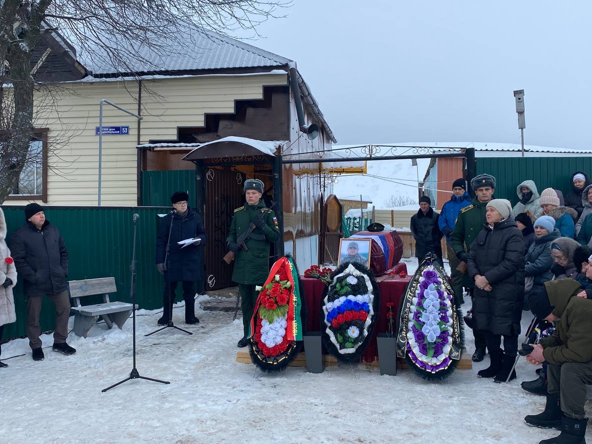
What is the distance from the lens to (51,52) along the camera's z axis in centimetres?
1079

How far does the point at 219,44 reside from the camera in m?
11.6

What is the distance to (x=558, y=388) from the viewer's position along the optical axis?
384 centimetres

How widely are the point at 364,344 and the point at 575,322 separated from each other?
6.97ft

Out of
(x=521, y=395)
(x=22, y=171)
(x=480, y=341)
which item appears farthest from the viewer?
(x=22, y=171)

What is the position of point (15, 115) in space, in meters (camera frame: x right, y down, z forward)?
(-4.17, -1.59, 7.73)

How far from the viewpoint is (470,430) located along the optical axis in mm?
3860

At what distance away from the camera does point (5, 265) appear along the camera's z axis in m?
5.70

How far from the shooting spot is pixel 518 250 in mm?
4808

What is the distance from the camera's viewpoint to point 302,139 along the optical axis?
12214 millimetres

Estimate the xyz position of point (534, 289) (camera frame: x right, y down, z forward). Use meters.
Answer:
(2.66, 0.75, 5.69)

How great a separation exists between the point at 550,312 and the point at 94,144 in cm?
967

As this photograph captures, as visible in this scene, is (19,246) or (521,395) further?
(19,246)

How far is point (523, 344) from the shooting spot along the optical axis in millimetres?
4147

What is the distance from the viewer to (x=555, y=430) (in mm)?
3801

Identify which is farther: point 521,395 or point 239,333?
point 239,333

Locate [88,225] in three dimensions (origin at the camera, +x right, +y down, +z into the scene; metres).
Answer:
(-3.07, 0.05, 7.66)

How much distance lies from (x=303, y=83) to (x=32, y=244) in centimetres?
662

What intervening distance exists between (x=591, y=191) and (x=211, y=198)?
6211mm

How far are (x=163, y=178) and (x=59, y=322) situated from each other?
157 inches

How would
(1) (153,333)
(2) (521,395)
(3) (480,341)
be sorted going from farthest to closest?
(1) (153,333) → (3) (480,341) → (2) (521,395)

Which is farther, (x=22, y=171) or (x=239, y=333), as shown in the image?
(x=22, y=171)

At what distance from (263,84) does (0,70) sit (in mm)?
4547
